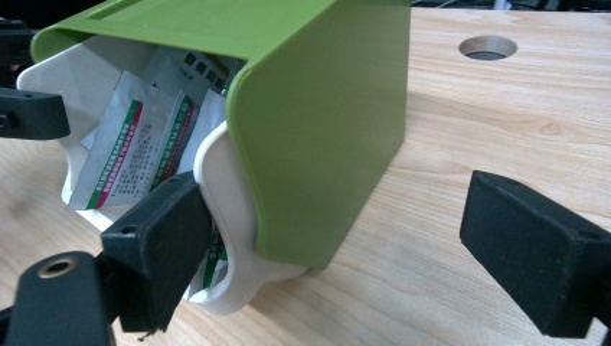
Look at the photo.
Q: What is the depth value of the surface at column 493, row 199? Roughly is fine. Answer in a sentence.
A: In this image, the depth of the surface at column 493, row 199 is roughly 3 in.
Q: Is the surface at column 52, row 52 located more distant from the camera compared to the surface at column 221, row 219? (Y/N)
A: Y
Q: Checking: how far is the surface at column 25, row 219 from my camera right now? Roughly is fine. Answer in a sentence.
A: The camera's distance to the surface at column 25, row 219 comes out to 10 in.
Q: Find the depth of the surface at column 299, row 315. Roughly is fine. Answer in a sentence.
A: The surface at column 299, row 315 is at a depth of 6 in.
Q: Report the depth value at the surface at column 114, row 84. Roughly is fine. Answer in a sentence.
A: Relative to the camera, the surface at column 114, row 84 sits at a depth of 7 in.
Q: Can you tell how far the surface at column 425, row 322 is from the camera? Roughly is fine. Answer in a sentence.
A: The camera's distance to the surface at column 425, row 322 comes out to 6 in.
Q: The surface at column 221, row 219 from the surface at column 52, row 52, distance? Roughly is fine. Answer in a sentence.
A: A straight line from the surface at column 221, row 219 to the surface at column 52, row 52 would be 5 in long.
